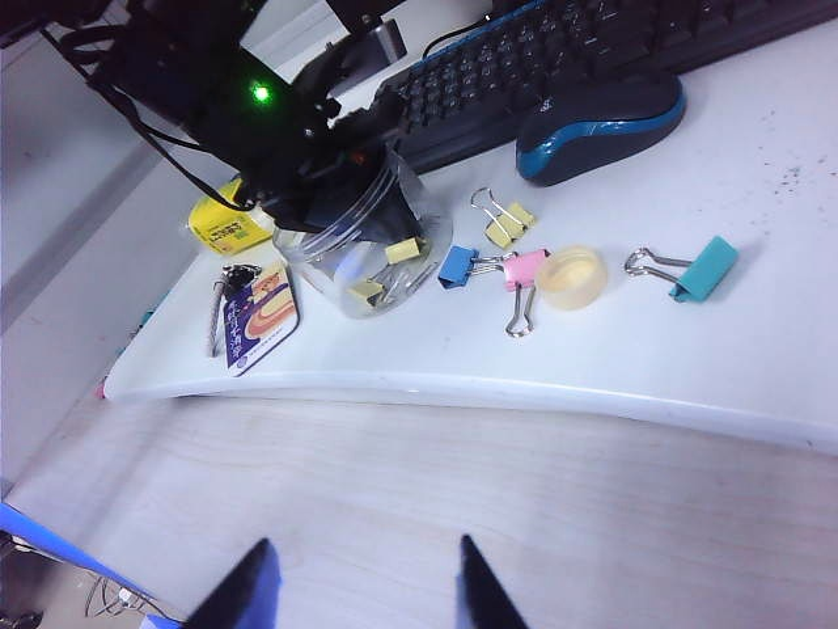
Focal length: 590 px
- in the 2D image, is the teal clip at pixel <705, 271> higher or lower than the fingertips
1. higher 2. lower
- 1
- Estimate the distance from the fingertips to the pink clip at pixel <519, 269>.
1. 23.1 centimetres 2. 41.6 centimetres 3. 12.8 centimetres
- 1
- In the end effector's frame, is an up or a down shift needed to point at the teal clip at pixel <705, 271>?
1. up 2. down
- 2
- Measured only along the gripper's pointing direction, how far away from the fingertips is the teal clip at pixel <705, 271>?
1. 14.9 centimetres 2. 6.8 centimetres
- 1
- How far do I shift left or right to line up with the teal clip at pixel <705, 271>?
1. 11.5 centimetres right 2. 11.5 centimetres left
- 1
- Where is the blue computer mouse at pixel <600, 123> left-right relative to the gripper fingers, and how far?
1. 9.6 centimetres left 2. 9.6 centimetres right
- 2
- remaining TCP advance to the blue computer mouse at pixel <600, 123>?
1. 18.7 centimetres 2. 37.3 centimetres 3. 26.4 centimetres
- 3
